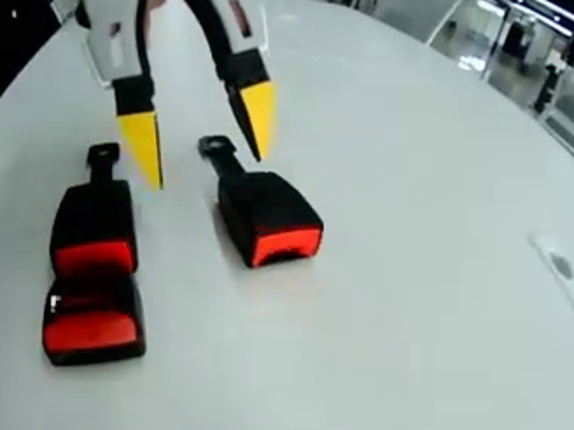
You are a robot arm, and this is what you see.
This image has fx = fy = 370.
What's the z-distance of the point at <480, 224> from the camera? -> 335 mm
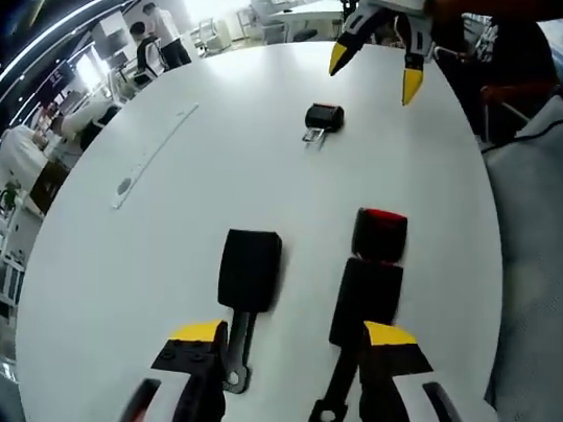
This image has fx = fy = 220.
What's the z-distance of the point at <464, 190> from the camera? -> 209 mm
